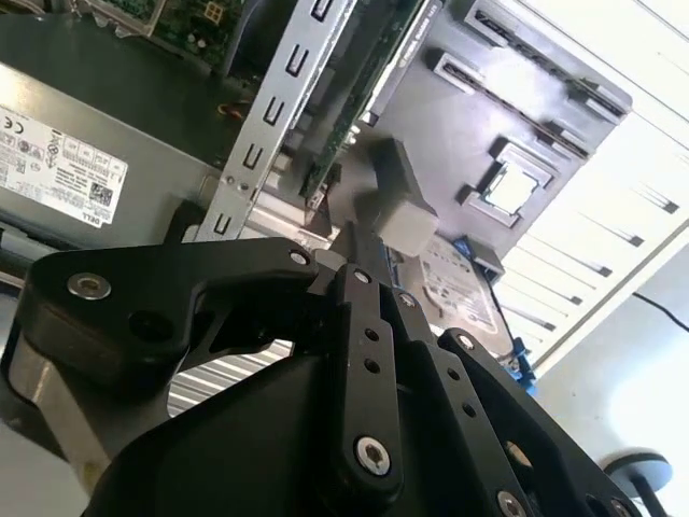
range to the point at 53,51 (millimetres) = 214
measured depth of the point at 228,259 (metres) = 0.097
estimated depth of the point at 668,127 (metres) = 0.345
